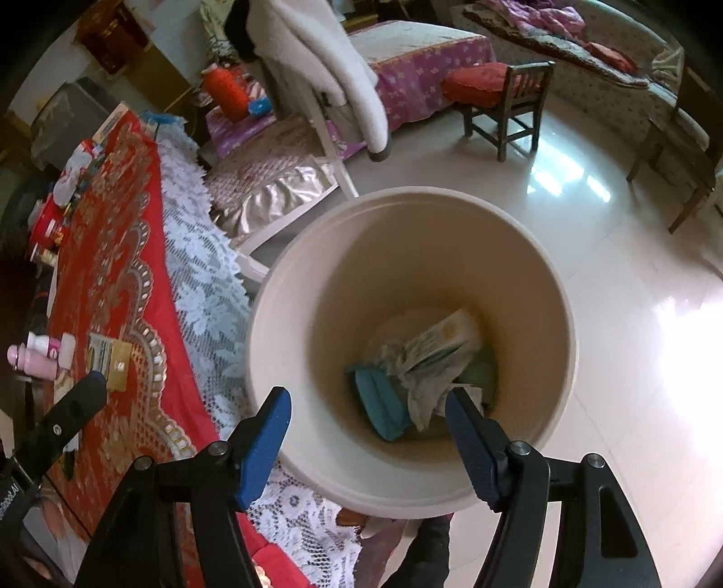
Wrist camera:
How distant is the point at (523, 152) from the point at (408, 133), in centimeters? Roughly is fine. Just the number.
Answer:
58
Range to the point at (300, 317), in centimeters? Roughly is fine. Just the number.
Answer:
29
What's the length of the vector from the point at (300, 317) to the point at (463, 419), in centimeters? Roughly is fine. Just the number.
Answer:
22
